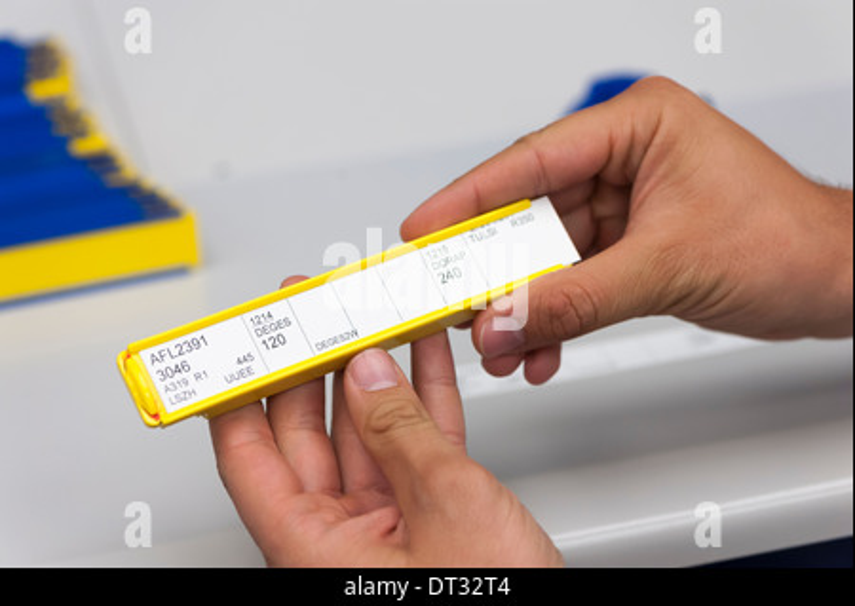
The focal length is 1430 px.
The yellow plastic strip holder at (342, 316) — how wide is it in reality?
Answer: 3 centimetres
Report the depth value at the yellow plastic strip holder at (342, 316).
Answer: 50 centimetres
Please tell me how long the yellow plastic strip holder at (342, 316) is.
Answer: 16 centimetres
